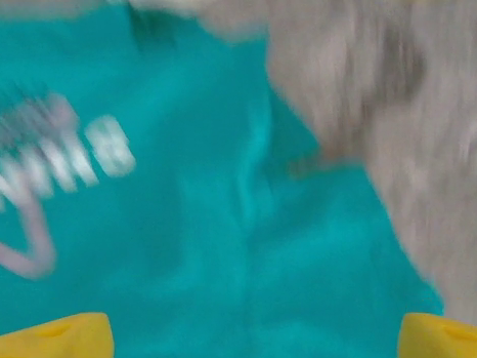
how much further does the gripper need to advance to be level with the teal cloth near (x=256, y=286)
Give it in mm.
I'd say 148mm.
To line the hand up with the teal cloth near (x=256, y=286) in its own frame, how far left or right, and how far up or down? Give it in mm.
It's 2mm to the right and 108mm down.
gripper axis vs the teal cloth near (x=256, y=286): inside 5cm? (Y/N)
N
